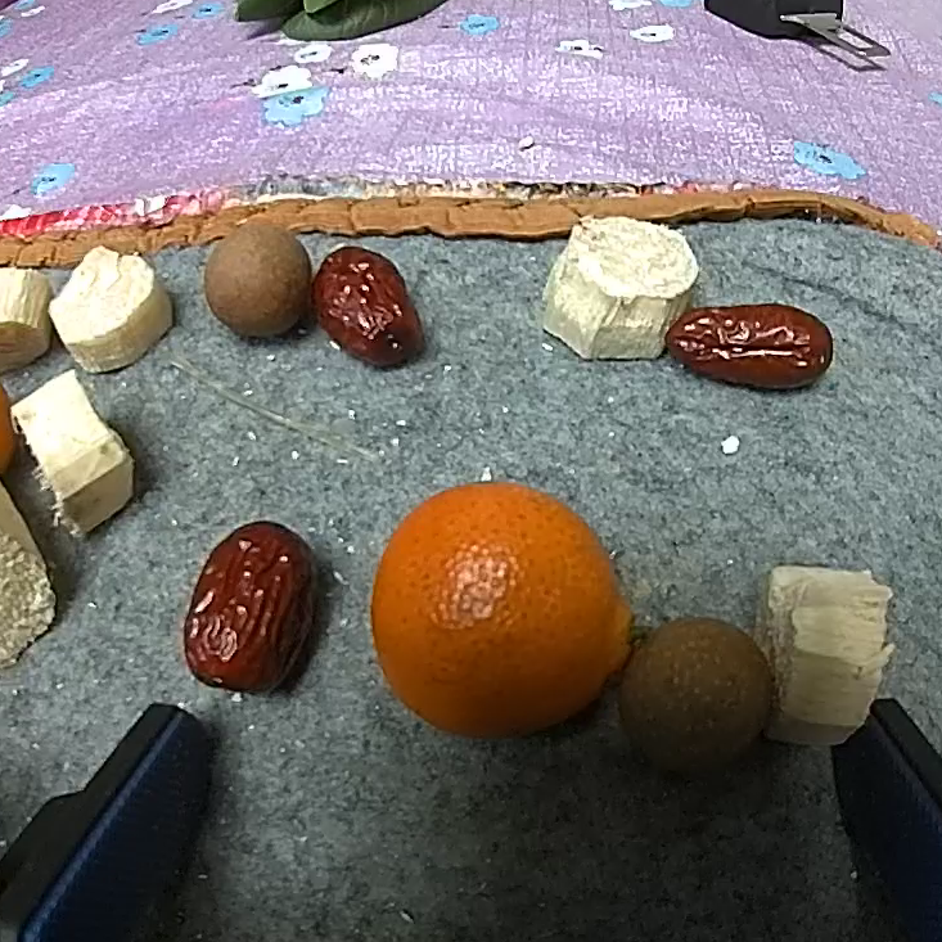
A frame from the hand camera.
Operator: Out of the orange at pixel 501,621 and the brown round fruit at pixel 694,690, which is bigger in real life?
A. the orange
B. the brown round fruit
Robot: A.
Operator: does moving the purple flowered cloth at pixel 573,58 to the brown round fruit at pixel 694,690 mean bringing it closer to the camera or farther from the camera?
A. closer
B. farther
Robot: A.
Operator: i need to know: does the orange at pixel 501,621 go farther from the camera or closer to the camera when it's moved to the purple flowered cloth at pixel 573,58?
A. closer
B. farther
Robot: B.
Operator: Which way, left or right, should the brown round fruit at pixel 694,690 be dragged across the image to reach the orange at pixel 501,621?
A. right
B. left
Robot: B.
Operator: Where is the brown round fruit at pixel 694,690 vertically in the frame compared to the purple flowered cloth at pixel 573,58, up or down?
A. down
B. up
Robot: A.
Operator: When the orange at pixel 501,621 is moved to the purple flowered cloth at pixel 573,58, is the motion up or down in the image?
A. down
B. up
Robot: B.
